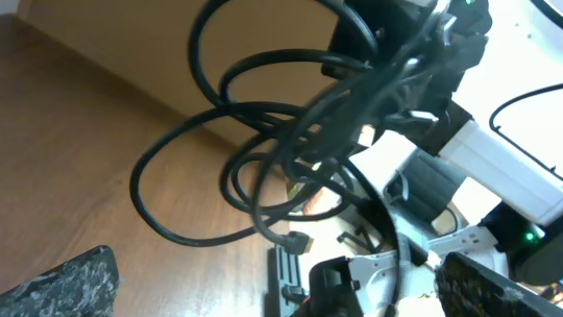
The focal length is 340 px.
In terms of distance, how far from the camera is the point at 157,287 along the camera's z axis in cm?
48.5

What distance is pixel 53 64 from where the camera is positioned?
74.1 cm

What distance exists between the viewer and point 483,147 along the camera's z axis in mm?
362

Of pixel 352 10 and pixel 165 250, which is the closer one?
pixel 352 10

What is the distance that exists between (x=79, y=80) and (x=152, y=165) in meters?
0.277

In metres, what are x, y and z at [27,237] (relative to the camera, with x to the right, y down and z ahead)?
(-0.318, 0.099, 0.426)

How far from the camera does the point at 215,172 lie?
812mm

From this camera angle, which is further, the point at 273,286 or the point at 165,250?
the point at 273,286

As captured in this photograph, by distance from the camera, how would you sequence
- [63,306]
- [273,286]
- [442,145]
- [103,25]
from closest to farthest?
[63,306], [442,145], [273,286], [103,25]

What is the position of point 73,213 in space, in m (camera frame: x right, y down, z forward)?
(-0.301, 0.079, 0.492)

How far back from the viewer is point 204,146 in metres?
0.873

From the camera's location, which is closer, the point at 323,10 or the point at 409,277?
the point at 409,277

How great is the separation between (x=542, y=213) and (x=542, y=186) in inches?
1.48

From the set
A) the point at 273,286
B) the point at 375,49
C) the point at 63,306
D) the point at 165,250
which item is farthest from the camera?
the point at 273,286

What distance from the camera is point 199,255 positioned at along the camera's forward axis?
0.579m

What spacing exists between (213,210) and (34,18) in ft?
2.158

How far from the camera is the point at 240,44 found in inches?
33.50

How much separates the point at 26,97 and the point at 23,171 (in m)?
0.197

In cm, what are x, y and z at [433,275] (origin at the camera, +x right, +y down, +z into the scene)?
(20.3, 15.6, 45.1)

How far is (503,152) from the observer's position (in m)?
0.365

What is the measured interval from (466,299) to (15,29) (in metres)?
0.980

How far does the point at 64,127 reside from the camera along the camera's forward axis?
61.2cm

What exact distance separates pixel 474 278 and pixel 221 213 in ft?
2.147
